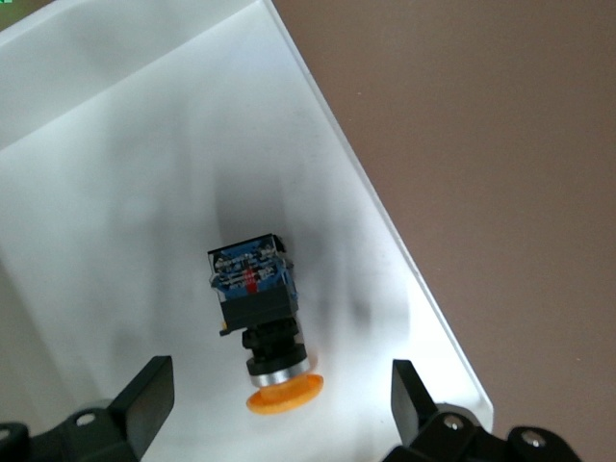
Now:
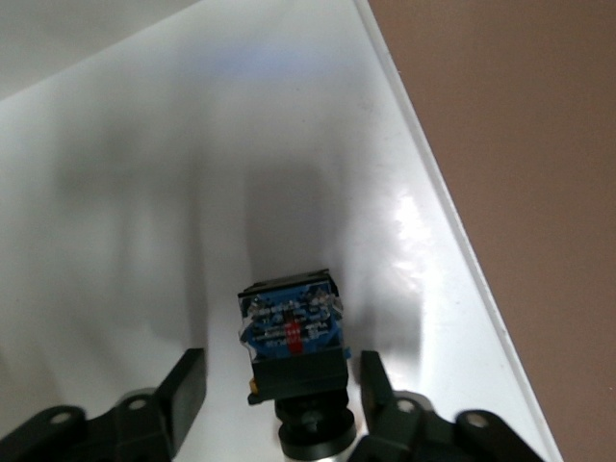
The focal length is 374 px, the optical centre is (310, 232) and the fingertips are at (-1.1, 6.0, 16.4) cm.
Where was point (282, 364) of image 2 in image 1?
[242, 301]
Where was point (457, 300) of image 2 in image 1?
[383, 254]
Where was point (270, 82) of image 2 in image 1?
[228, 100]
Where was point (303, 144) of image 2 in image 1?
[254, 144]
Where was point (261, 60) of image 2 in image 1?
[221, 85]
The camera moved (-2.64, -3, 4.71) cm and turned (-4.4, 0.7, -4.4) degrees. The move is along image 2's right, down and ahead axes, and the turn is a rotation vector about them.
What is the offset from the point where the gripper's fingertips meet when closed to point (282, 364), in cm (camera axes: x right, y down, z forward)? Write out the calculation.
Same point in image 1: (242, 301)
Lens distortion: small
Corrected for the turn = (242, 301) rotated by (4.4, -0.7, 4.4) degrees = (234, 266)
Parallax in y = 266 - 364 = -98 px
Pixels from centre = 266 - 232 = 34 px
Depth = (focal length * move down - pixels from centre * move ahead) / parallax = (374 * (-3) - 34 * 4.71) / (-98) = (-1122 - 160.14) / (-98) = -1282.14 / (-98) = 13.1 cm
Right of the camera = (x - centre x) * depth / focal length = (282 - 310) * 13.1 / 374 = -1.0 cm
Down from the camera = (y - centre y) * depth / focal length = (364 - 232) * 13.1 / 374 = 4.6 cm
From the fingertips = (right, down, depth) - fingertips = (-1.0, 4.6, 13.1) - (-1.1, 6.0, 16.4) = (0.1, -1.4, -3.3) cm
Between the fingers? maybe
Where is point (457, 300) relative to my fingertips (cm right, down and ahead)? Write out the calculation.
Same point in image 1: (383, 254)
Lens distortion: small
Corrected for the turn = (383, 254) rotated by (4.4, -0.7, 4.4) degrees = (377, 231)
Parallax in x = 377 - 457 = -80 px
Pixels from centre = 377 - 310 = 67 px
Depth = (focal length * move right - pixels from centre * move ahead) / parallax = (374 * (-2.64) - 67 * 4.71) / (-80) = (-987.36 - 315.57) / (-80) = -1302.93 / (-80) = 16.3 cm
Right of the camera = (x - centre x) * depth / focal length = (457 - 310) * 16.3 / 374 = 6.4 cm
Down from the camera = (y - centre y) * depth / focal length = (300 - 232) * 16.3 / 374 = 3.0 cm
From the fingertips = (right, down, depth) - fingertips = (6.4, 3.0, 16.3) - (-1.1, 6.0, 16.4) = (7.5, -3.0, -0.1) cm
Between the fingers? no
